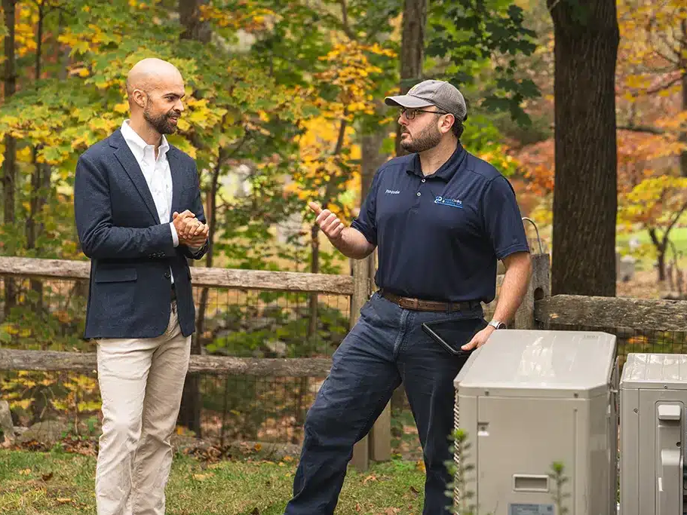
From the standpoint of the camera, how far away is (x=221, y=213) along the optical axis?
10920 mm

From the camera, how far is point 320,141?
56.7ft

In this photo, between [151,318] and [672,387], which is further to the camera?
[151,318]

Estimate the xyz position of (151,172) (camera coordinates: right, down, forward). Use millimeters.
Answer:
(-827, -366, 4257)

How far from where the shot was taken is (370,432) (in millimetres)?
6000

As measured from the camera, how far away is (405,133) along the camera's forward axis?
4067mm

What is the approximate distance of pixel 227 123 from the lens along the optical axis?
7929 millimetres

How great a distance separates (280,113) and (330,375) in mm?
4368

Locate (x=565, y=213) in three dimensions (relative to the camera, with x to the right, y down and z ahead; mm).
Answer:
(1734, -341, 7721)

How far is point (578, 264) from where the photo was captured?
762 cm

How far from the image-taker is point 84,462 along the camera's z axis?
585cm

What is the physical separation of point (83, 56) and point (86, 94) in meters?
1.42

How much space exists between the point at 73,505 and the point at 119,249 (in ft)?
5.74

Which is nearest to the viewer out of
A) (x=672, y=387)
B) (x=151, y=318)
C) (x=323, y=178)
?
(x=672, y=387)

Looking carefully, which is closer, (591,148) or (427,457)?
(427,457)

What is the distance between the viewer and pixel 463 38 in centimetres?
994

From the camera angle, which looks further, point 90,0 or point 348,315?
point 90,0

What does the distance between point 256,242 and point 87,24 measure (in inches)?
123

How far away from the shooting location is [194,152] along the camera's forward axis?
7495 millimetres

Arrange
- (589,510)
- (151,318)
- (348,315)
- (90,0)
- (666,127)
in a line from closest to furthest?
(589,510) → (151,318) → (348,315) → (90,0) → (666,127)

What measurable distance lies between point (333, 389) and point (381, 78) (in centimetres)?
666

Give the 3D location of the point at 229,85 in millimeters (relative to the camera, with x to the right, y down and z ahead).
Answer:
(-921, -1390, 8007)

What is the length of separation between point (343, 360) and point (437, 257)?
0.58 m
